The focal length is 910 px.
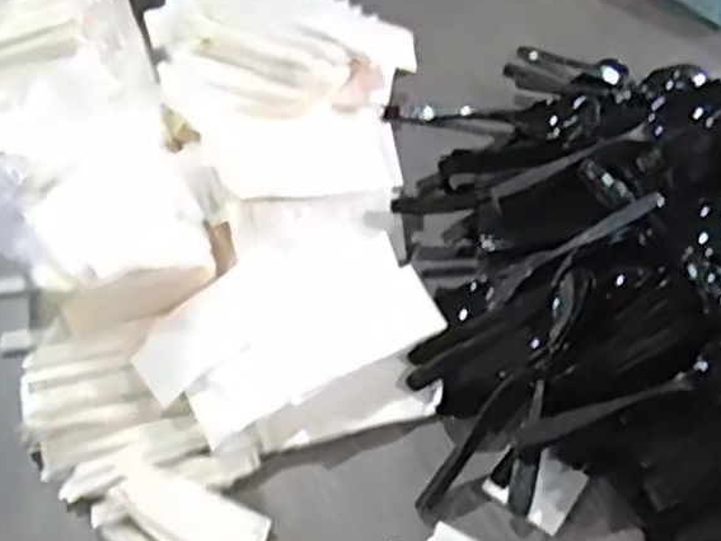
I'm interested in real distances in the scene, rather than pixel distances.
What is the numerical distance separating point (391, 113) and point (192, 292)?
211mm

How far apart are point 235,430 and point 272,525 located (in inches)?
2.19

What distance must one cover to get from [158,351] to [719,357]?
1.024ft

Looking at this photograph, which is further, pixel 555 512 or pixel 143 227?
pixel 143 227

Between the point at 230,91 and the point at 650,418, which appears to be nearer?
the point at 650,418

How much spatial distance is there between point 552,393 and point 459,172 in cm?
17.9

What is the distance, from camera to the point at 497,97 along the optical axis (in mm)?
684

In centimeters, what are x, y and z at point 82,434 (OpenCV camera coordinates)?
(-16.2, 9.5, 53.4)

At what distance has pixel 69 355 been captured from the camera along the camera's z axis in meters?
0.552

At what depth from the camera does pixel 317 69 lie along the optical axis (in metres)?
0.640

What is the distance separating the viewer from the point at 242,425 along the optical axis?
0.516 metres

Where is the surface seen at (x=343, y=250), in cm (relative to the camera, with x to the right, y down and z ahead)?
(-1.0, -1.3, 57.5)

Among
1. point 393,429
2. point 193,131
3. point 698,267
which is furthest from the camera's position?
point 193,131

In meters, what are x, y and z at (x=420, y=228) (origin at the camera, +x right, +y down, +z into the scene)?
(0.040, -0.029, 0.613)

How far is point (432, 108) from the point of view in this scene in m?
0.681

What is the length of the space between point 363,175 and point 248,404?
175mm

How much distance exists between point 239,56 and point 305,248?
0.157 meters

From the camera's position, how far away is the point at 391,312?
1.777 feet

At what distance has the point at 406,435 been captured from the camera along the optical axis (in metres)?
0.519

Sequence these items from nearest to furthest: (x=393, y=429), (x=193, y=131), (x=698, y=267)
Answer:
(x=698, y=267) → (x=393, y=429) → (x=193, y=131)

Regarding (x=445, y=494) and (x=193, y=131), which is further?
(x=193, y=131)

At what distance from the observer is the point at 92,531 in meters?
0.506

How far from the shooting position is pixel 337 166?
60.6cm
